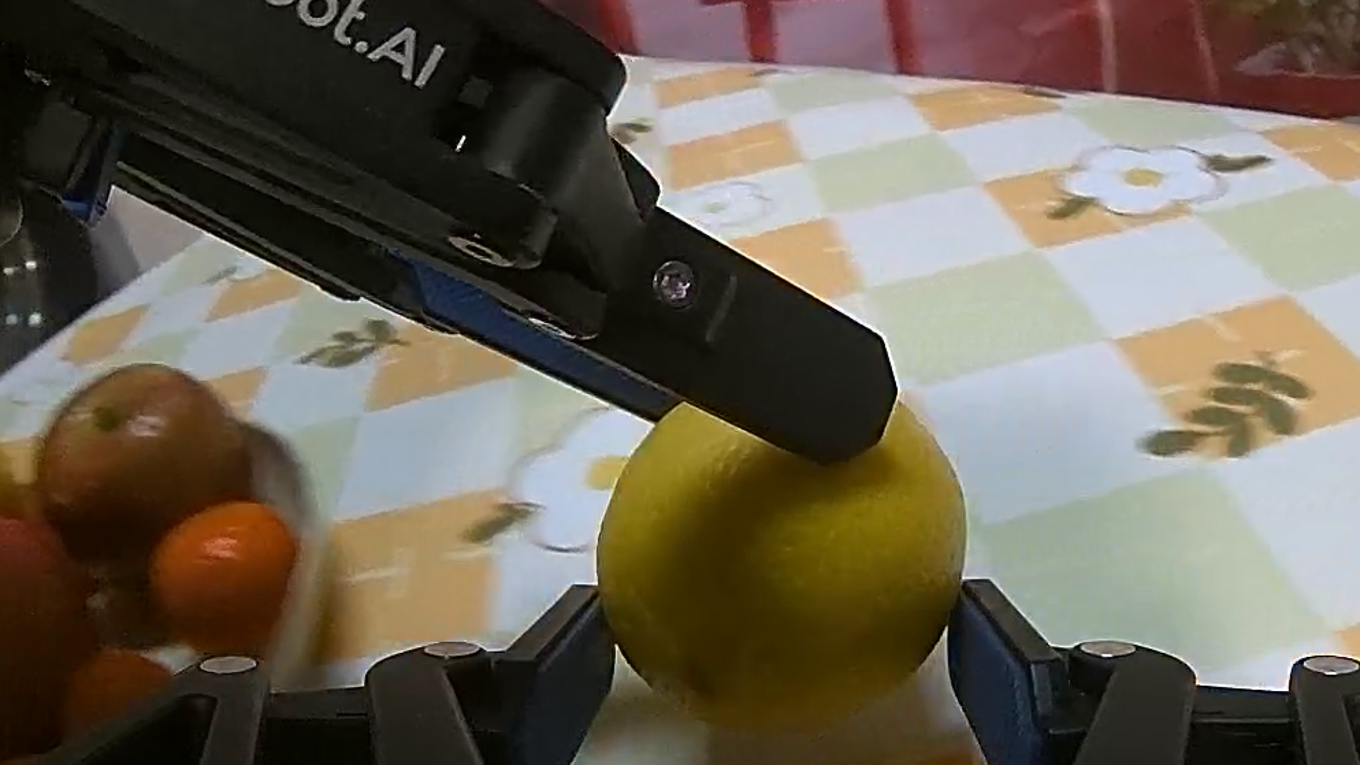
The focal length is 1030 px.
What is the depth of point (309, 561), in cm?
21.2
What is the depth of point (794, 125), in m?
0.437
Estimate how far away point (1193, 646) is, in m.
0.176
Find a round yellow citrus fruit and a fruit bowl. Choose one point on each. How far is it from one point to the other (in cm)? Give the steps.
Round yellow citrus fruit: pixel (781, 569), depth ≈ 12.0 cm
Fruit bowl: pixel (289, 501), depth ≈ 23.9 cm
Difference in the image plane ≈ 12.7 cm
Depth difference = 23.9 - 12.0 = 11.9 cm
Total distance = √(difference in the image plane² + depth difference²) = √(12.7² + 11.9²) = 17.4 cm
